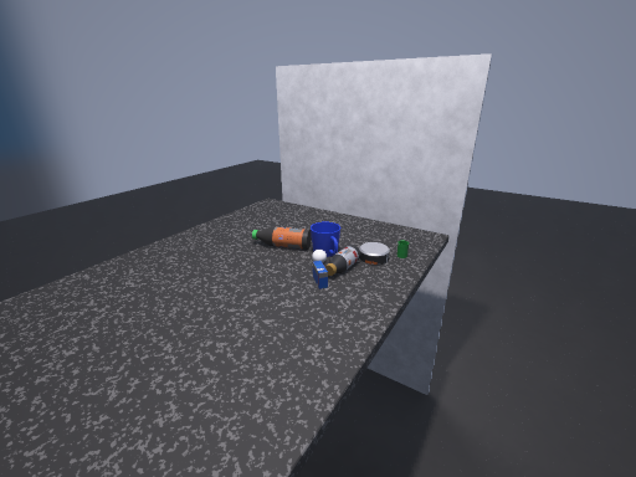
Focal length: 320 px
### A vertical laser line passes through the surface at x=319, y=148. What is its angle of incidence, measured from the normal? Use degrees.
90°

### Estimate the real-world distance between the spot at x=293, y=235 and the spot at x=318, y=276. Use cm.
22 cm

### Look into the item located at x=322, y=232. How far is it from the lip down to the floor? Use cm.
7 cm

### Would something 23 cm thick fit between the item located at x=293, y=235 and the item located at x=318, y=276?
no

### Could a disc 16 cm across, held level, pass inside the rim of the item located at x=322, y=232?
no

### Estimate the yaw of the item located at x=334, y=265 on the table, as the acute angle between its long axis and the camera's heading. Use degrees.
36°

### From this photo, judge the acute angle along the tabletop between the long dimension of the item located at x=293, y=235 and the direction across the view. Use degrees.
13°

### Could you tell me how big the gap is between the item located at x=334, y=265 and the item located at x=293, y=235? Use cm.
11 cm

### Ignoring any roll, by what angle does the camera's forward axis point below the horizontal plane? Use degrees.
24°

